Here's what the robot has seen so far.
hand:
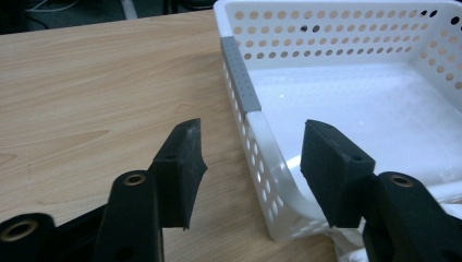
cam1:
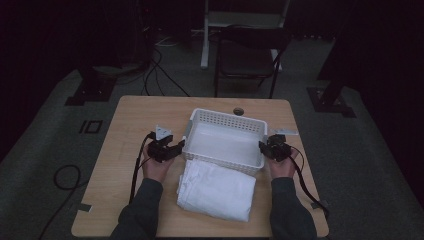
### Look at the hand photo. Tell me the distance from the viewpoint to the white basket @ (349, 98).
10.9 inches.

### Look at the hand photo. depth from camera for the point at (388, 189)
2.5 inches.

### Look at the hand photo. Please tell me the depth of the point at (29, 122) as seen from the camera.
8.5 inches.

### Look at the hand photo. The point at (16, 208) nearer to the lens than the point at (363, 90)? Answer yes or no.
Yes.

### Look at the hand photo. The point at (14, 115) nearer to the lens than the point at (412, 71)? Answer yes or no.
Yes.

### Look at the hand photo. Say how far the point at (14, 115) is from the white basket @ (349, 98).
13.6 inches.

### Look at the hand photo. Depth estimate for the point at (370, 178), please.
2.9 inches.

